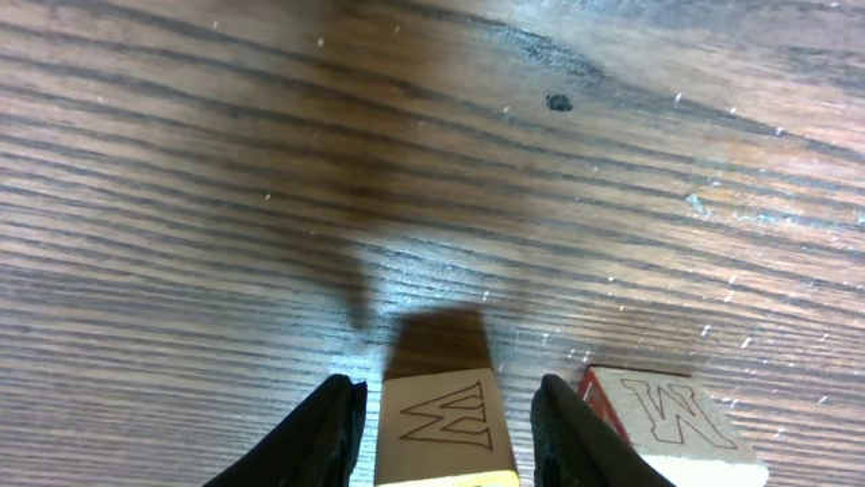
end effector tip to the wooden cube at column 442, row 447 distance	10mm
